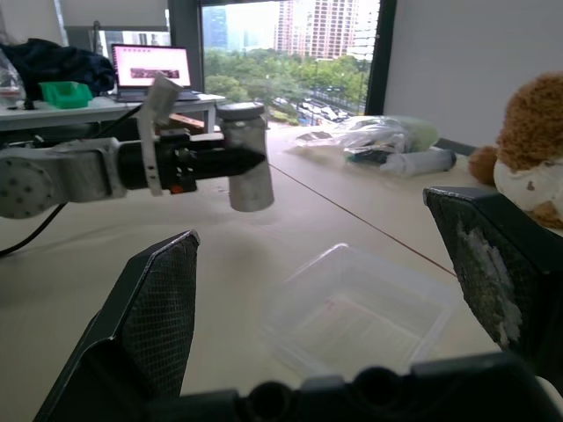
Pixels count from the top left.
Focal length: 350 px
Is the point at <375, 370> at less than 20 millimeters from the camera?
nope
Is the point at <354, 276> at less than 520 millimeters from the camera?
yep
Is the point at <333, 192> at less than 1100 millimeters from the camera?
yep
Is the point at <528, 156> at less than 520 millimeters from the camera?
yep
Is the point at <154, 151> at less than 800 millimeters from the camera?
yep
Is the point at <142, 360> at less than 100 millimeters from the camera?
yep
